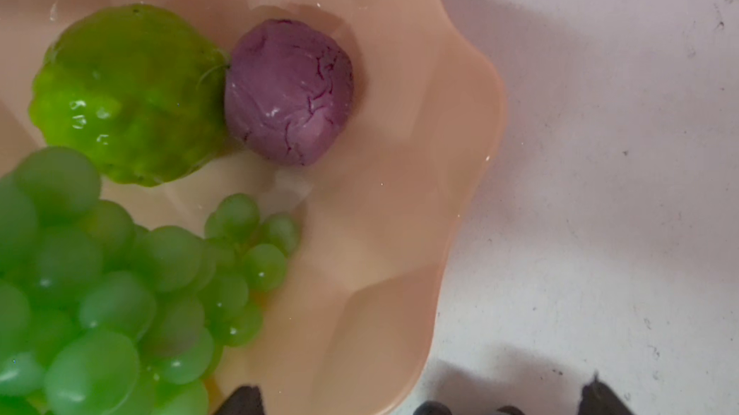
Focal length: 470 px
1. After rotating this photo by 180 degrees, is the bumpy lime-green ball located at 130,84 to the right or left of the purple ball located at 290,75?
right
2. If this picture were rotated 180 degrees, would the purple ball located at 290,75 end up to the left or right of the bumpy lime-green ball located at 130,84?
left
